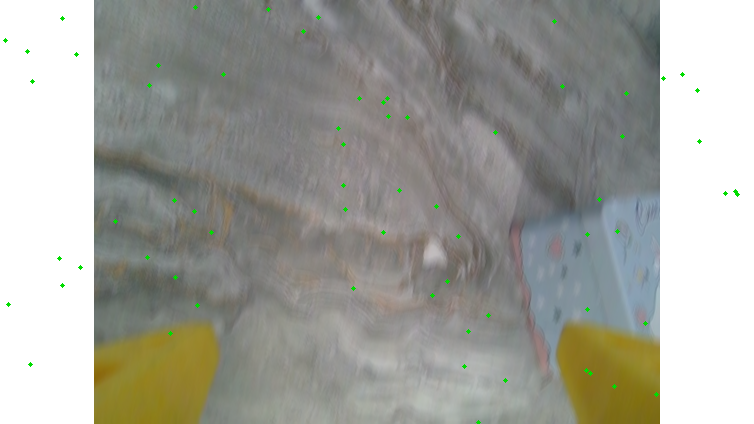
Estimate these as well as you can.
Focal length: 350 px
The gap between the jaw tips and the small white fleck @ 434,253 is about 14.9cm.
